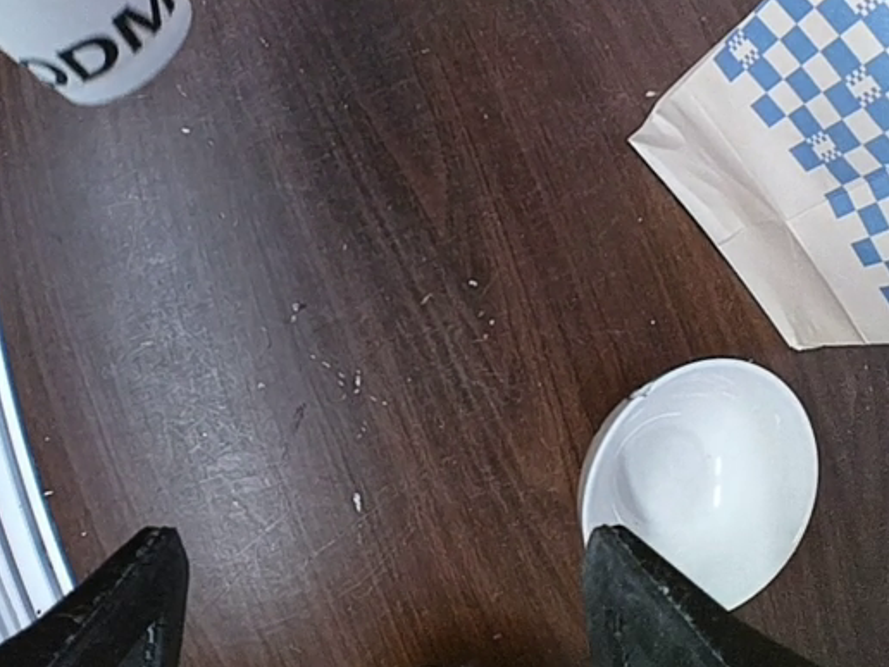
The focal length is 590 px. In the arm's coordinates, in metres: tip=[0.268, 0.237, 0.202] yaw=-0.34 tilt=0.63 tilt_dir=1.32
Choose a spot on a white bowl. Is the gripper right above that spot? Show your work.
White bowl: pixel (700, 462)
Going straight down, the gripper lands at: (408, 447)
Gap right in the picture ≈ 0.149 m
Gap up in the picture ≈ -0.016 m
Picture right, in the arm's axes = (cos(yaw), sin(yaw)) = (cos(-0.34), sin(-0.34)) = (0.943, -0.333)
Picture up, in the arm's axes = (-sin(yaw), cos(yaw)) = (0.333, 0.943)
Move = gap right · picture right + gap up · picture up = 0.149 · (0.943, -0.333) + (-0.016) · (0.333, 0.943) = (0.135, -0.065) m
New position = tip + move = (0.268, 0.237) + (0.135, -0.065) = (0.403, 0.172) m
Length of the move = √(0.135² + (-0.065)²) = 0.150 m
Lined up (within 0.02 m)? 0.150 ≥ 0.02, so no
